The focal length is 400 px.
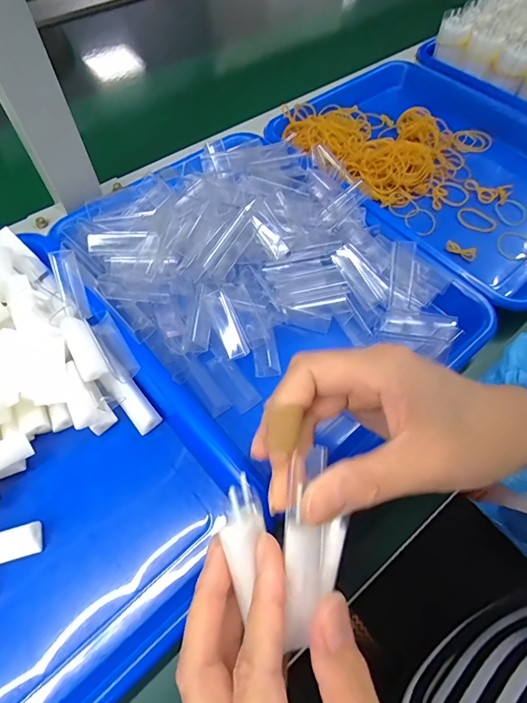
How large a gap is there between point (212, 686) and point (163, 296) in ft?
0.826

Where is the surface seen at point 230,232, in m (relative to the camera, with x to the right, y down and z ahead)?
(-0.027, -0.097, 0.327)

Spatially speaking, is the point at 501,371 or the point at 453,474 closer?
the point at 453,474

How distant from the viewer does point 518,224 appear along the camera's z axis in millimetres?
399

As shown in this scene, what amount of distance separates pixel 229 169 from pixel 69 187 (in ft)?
0.480

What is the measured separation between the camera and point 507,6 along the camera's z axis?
0.483 meters

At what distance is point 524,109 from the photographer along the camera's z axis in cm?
44.9

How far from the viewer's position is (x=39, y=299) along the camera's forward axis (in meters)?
0.313

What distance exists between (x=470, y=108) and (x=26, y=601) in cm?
62.7

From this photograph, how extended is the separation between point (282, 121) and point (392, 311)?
0.841 ft

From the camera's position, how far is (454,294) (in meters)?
0.332

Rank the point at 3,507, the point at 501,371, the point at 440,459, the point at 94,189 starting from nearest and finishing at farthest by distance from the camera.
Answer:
the point at 440,459 → the point at 501,371 → the point at 3,507 → the point at 94,189

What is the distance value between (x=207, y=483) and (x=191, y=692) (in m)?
0.122

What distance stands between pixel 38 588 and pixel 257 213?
0.304 meters

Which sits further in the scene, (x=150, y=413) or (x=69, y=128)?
(x=69, y=128)

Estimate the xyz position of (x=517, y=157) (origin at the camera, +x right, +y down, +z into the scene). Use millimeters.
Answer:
(288, -220, 453)

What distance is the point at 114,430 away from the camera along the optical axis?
0.954 ft

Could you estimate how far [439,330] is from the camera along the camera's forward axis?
1.050 ft

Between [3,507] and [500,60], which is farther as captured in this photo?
[500,60]

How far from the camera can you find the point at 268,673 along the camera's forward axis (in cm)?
15.4

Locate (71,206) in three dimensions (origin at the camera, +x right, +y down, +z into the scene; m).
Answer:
(-0.180, -0.136, 0.375)

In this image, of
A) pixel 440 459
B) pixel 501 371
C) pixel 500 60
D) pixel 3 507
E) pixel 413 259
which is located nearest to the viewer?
pixel 440 459

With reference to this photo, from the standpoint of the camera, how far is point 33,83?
0.298 meters
